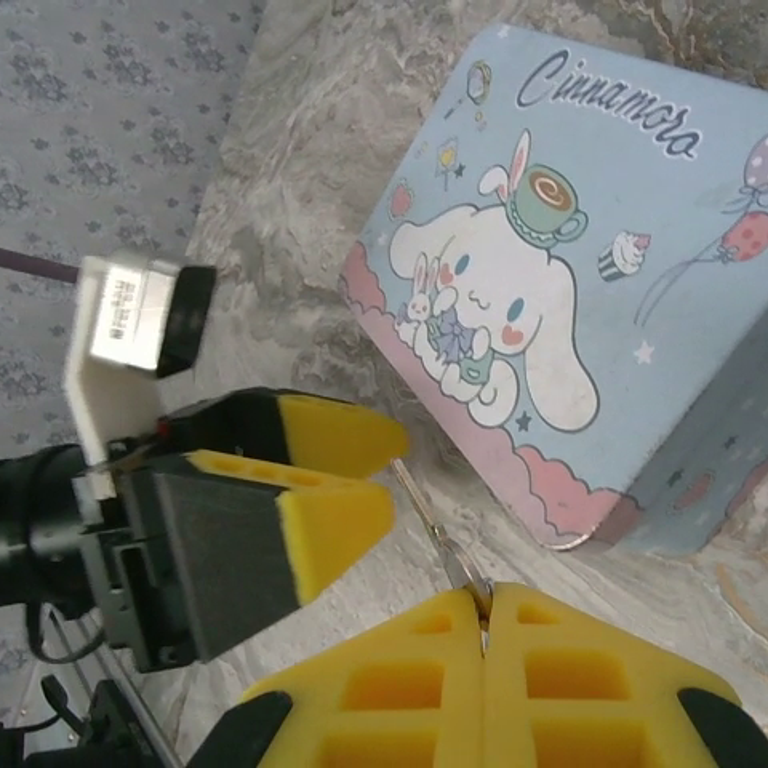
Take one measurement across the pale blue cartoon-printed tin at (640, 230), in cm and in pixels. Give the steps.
Physical size ≈ 12.8 cm
Endpoints: (462, 448), (757, 90)
Size in pixels = √((757 - 462)² + (448 - 90)²) = 464 px
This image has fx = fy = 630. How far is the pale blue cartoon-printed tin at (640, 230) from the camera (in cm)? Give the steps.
Depth = focal length × physical size / size in pixels = 630 × 12.8 / 464 = 17.4 cm
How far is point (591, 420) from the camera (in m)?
0.167
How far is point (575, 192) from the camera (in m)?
0.190
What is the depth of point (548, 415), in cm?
17.8
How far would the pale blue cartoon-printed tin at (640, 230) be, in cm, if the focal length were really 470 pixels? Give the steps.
Depth = focal length × physical size / size in pixels = 470 × 12.8 / 464 = 13.0 cm
